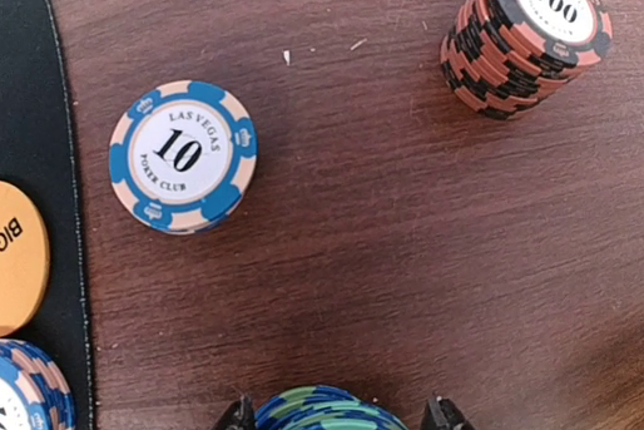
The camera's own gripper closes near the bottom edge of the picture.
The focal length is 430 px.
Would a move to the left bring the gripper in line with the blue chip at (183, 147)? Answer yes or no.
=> Yes.
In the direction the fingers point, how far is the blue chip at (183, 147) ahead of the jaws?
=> 36 millimetres.
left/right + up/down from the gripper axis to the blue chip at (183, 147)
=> 40 millimetres left, then 56 millimetres up.
